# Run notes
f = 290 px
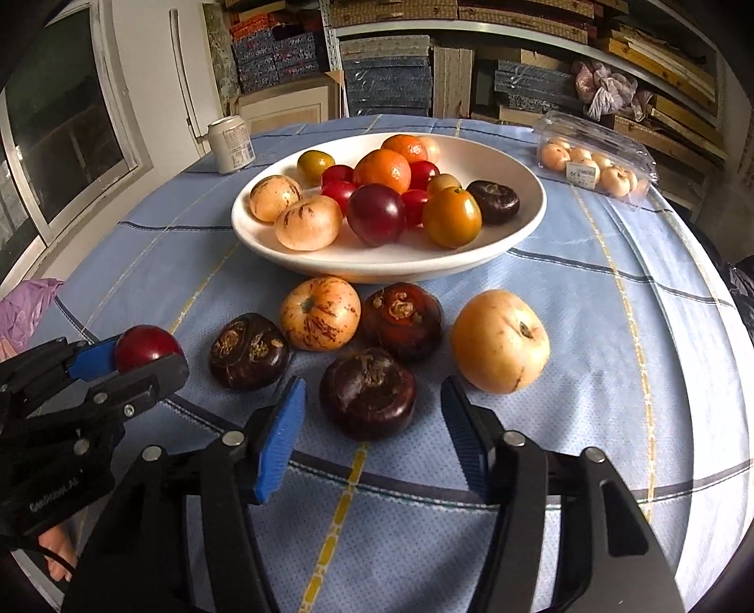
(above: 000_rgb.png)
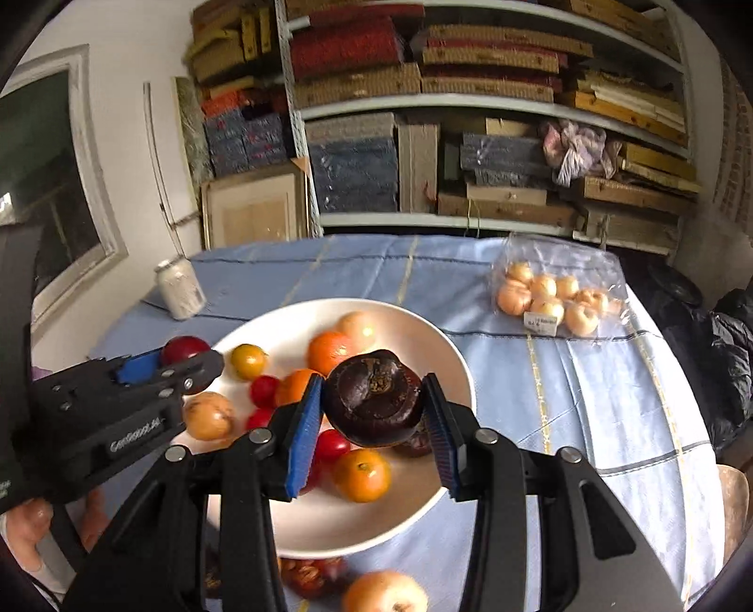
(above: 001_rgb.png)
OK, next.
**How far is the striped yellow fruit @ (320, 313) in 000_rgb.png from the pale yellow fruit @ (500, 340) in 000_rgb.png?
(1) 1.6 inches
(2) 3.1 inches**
(2)

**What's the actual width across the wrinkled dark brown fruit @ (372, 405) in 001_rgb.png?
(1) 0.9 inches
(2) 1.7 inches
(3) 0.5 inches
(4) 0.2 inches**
(2)

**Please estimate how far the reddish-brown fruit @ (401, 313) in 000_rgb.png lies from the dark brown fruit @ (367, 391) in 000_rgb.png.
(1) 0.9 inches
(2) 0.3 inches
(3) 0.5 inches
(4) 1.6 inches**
(4)

